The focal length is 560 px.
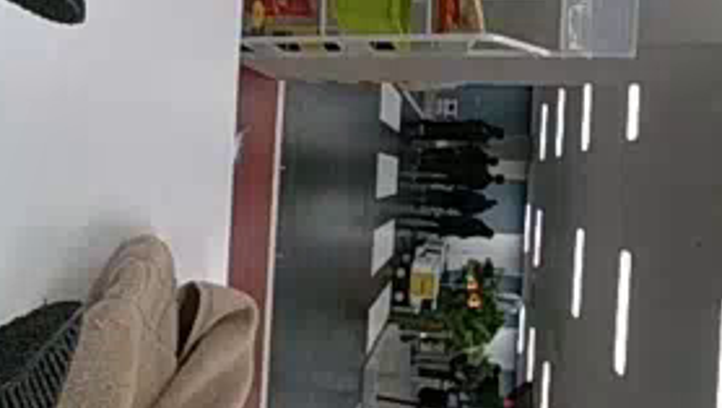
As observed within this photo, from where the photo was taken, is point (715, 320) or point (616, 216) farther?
point (616, 216)

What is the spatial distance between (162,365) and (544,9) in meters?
1.975

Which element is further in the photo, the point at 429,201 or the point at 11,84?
the point at 429,201

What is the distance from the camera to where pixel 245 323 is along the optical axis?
17.55 inches

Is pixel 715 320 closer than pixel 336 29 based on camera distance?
No

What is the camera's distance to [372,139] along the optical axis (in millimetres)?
6252

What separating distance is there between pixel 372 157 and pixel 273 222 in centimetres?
326.0

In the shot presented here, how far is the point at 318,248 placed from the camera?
4217 millimetres

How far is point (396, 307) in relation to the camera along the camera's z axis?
9.069 metres

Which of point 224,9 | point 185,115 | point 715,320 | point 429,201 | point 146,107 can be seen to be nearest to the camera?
point 146,107

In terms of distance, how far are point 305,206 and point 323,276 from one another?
84.2 cm

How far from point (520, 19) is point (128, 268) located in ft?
6.412

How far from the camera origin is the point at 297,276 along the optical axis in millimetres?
3756

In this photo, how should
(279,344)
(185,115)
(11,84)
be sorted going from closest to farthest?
(11,84), (185,115), (279,344)

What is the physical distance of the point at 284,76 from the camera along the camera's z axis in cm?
287.9

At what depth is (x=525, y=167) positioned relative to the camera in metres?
12.034

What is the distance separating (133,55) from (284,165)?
9.689ft

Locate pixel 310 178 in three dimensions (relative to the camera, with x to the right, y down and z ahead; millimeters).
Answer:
(-358, -183, 3875)

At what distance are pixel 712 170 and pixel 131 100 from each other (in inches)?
184.36

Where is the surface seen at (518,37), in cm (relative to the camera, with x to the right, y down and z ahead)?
(55.8, -59.8, 203.4)

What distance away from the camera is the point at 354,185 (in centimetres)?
537.0

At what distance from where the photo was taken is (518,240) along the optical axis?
12027mm

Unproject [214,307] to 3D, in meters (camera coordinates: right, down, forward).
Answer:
(-0.112, 0.079, 0.425)
